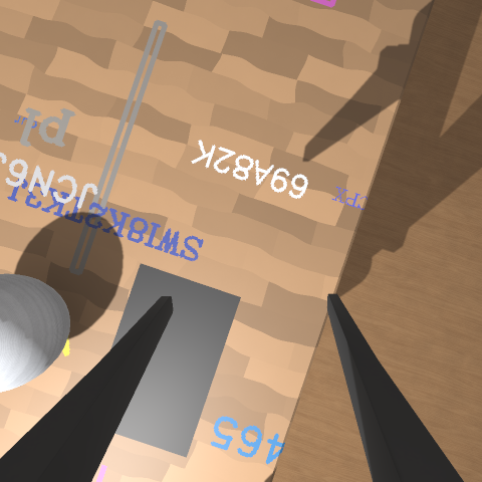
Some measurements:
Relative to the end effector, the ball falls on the left.
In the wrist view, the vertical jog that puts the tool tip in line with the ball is 3.2 centimetres down.
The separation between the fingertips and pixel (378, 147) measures 15.2 centimetres.
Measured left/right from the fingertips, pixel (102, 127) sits 10.8 centimetres to the left.
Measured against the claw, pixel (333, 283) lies right.
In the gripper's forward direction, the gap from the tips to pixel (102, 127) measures 12.4 centimetres.
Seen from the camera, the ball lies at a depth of 16.6 centimetres.
